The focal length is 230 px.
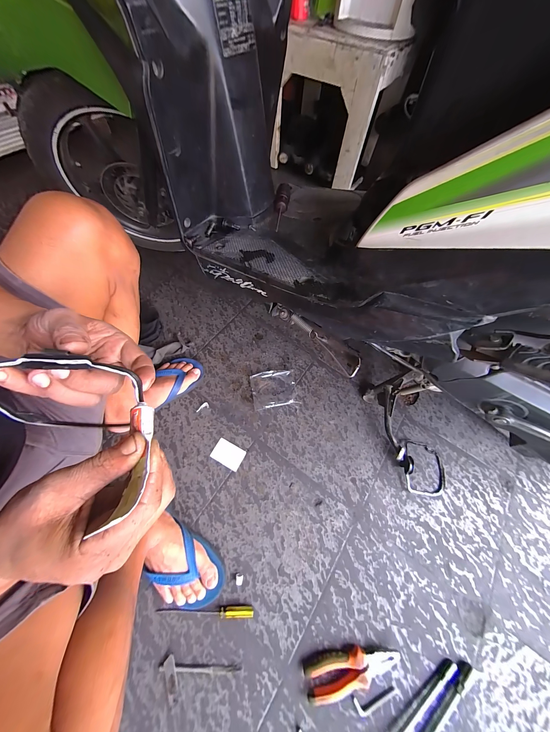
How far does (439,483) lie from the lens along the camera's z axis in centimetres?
57.4

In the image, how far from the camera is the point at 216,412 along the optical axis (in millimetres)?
623

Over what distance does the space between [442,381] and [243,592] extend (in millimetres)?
560

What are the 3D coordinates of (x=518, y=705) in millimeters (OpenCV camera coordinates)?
(443, 618, 421)

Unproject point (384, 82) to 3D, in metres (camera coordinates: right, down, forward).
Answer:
(0.360, -0.939, 0.764)

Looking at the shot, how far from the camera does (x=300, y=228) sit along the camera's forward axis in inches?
20.36

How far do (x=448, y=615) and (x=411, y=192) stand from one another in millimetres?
759

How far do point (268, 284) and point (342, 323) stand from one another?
0.158m

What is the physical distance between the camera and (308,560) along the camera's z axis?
1.624ft

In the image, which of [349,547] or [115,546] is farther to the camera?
[349,547]

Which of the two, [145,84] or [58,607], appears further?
[145,84]

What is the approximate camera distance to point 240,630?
17.43 inches

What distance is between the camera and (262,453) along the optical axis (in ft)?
1.916

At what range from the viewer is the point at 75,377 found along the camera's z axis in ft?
0.615

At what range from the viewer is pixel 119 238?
0.326 metres

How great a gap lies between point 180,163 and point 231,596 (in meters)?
0.812

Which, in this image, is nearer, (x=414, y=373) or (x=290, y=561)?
(x=290, y=561)

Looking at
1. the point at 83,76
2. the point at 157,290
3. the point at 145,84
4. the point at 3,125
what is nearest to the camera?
the point at 145,84

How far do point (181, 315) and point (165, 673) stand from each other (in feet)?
2.595

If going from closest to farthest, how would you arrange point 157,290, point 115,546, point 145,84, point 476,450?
point 115,546, point 145,84, point 476,450, point 157,290

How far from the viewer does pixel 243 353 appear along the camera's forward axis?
2.307 feet

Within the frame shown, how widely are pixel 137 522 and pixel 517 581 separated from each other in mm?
792

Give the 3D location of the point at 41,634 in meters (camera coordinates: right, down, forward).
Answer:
(-0.211, 0.243, 0.209)
